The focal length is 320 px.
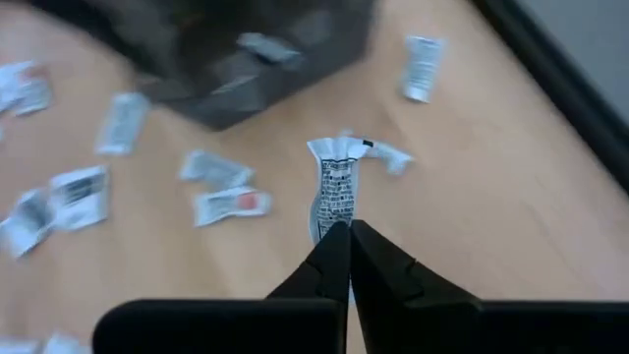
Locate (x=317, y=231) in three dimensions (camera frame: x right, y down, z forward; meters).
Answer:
(0.001, 0.019, 0.118)

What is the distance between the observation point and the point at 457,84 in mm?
264

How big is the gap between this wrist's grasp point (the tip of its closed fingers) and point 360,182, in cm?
15.3

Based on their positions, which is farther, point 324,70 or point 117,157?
point 117,157

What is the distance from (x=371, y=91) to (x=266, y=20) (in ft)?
0.418

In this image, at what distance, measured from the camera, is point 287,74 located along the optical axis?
0.830ft

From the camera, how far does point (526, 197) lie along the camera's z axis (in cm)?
23.8

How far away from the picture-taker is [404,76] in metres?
0.272

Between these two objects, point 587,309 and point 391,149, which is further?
point 391,149

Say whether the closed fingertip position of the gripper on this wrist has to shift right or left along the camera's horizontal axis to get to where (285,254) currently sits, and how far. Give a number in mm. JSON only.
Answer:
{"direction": "left", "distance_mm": 34}

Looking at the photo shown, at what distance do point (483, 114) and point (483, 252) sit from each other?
109 mm

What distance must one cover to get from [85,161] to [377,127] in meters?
0.278

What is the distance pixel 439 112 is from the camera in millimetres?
262

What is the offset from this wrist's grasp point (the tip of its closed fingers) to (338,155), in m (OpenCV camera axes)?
(-0.002, -0.027, 0.001)

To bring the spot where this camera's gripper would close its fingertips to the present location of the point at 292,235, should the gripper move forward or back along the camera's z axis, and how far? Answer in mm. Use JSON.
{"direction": "forward", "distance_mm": 149}

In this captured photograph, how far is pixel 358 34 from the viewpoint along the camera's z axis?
245mm

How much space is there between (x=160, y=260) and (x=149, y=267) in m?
0.012

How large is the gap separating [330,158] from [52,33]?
40.8cm

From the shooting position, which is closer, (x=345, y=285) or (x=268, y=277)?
(x=345, y=285)

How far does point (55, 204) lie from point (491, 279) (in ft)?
1.256

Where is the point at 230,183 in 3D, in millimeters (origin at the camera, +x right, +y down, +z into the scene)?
(-73, 3, 275)

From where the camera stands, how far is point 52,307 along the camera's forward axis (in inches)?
10.93

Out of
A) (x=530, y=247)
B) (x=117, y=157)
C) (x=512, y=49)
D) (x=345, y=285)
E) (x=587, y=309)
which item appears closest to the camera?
(x=587, y=309)

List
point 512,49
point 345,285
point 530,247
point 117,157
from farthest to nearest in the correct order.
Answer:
point 117,157, point 512,49, point 530,247, point 345,285

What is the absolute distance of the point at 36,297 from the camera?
0.925ft

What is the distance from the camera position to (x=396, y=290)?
2.39 inches

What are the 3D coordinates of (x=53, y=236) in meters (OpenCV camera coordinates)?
(-0.242, 0.053, 0.292)
